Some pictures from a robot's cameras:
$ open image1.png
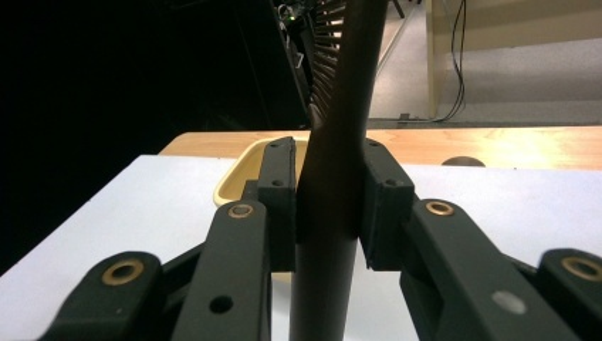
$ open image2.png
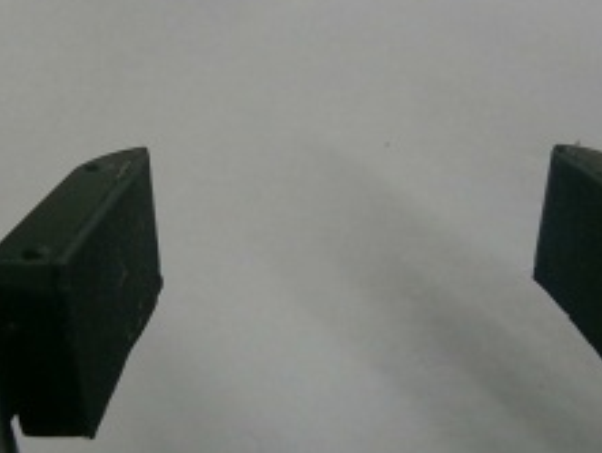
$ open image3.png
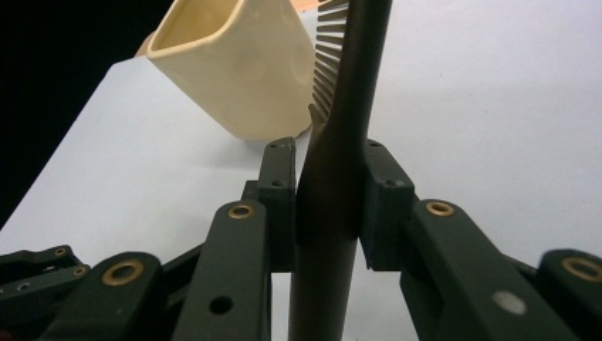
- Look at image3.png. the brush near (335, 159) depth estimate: 0.08 m
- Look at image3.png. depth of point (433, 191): 0.19 m
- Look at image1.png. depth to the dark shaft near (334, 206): 0.09 m
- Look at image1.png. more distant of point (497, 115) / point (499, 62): point (499, 62)
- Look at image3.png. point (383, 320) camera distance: 0.17 m
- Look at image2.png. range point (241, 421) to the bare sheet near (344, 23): 0.13 m
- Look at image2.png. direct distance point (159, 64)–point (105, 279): 0.15 m
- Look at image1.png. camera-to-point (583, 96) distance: 1.37 m
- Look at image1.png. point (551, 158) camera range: 0.34 m
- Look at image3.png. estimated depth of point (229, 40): 0.18 m
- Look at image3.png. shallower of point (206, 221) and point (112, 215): point (206, 221)
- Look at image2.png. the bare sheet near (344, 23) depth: 0.20 m
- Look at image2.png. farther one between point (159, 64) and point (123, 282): point (159, 64)
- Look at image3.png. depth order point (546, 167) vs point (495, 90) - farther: point (495, 90)
